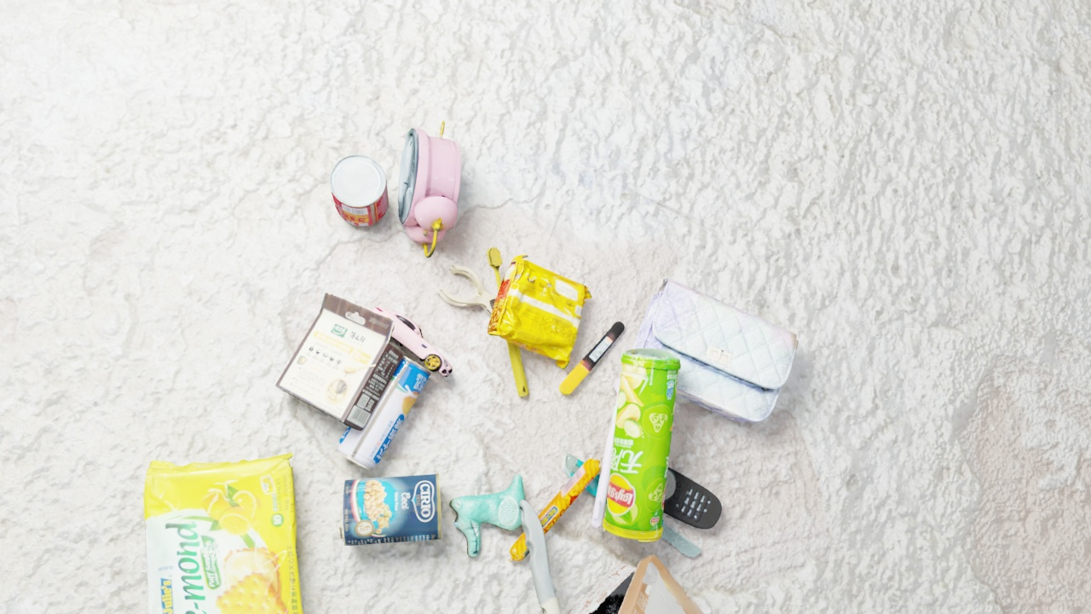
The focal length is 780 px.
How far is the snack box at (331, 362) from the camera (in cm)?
91.0
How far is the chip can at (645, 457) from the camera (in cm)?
92.5
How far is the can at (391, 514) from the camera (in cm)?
89.9
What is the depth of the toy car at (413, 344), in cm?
95.0
